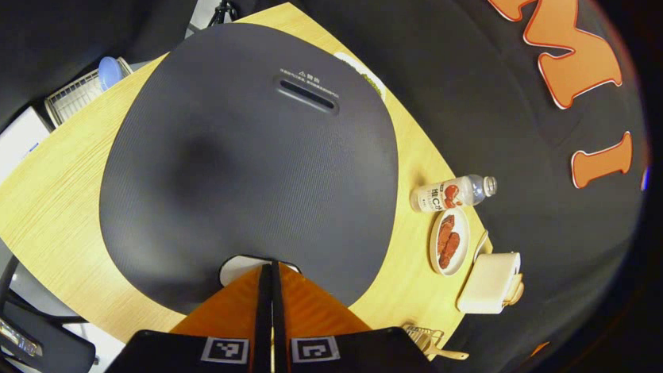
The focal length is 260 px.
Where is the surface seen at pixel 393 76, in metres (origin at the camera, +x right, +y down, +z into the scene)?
(0.178, -0.314, 0.596)

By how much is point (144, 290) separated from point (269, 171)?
4.00 inches

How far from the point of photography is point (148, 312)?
0.215 metres

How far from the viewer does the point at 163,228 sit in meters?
0.100

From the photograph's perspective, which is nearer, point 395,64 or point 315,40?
point 315,40

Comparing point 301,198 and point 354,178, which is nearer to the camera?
point 301,198

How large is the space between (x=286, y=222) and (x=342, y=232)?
4.4cm

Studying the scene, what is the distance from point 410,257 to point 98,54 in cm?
116.7

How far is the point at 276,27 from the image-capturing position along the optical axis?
414 millimetres

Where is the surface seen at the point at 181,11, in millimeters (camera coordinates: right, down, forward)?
(-513, -743, 599)

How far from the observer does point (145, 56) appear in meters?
0.734

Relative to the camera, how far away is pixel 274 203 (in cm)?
14.0

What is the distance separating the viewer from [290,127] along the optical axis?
150mm

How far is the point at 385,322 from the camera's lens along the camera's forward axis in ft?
1.489

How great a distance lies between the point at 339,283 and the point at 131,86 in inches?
14.80

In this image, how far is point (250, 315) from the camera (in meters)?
0.084

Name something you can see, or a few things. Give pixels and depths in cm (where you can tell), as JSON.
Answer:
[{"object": "drink bottle", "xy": [451, 192], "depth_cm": 46.5}, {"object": "rice cooker", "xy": [246, 165], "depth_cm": 13.0}, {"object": "wooden table", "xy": [52, 212], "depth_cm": 15.7}, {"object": "wire chopstick holder", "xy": [424, 340]}, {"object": "pale button", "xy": [244, 263], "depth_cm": 12.7}, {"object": "white container", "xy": [486, 283]}]

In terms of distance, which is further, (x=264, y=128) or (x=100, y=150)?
(x=100, y=150)
